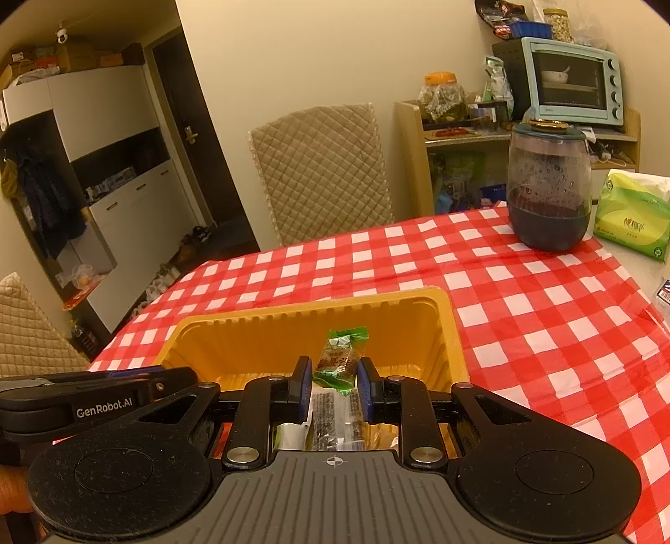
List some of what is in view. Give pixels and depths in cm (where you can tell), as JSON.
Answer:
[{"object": "tray", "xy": [310, 308], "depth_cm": 27.5}, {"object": "green-ended snack packet", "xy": [339, 356], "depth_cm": 14.2}, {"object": "dark glass jar", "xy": [548, 193]}, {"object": "green tissue pack", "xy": [632, 214]}, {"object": "blue oven", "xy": [573, 80]}]

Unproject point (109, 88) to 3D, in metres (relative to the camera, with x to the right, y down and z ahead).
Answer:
(-1.860, -1.660, 1.670)

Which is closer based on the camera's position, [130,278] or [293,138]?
[293,138]

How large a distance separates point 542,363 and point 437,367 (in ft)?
0.364

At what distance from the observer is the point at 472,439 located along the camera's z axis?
0.065 metres

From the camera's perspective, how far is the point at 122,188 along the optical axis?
1951 mm

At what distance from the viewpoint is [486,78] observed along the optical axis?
0.918 metres

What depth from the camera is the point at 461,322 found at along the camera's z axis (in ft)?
0.985

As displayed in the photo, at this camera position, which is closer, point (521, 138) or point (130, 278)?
point (521, 138)

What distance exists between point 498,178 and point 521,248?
0.982 meters

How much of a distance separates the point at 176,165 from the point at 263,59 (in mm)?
2139

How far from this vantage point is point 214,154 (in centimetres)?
272.1

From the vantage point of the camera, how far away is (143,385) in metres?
0.137

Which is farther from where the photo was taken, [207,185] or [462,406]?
[207,185]

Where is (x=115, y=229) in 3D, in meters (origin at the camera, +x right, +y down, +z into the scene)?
(-1.625, -0.446, 1.884)

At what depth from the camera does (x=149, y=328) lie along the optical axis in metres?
0.436

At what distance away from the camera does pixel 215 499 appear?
1.69 inches

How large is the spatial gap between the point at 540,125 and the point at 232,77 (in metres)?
1.185
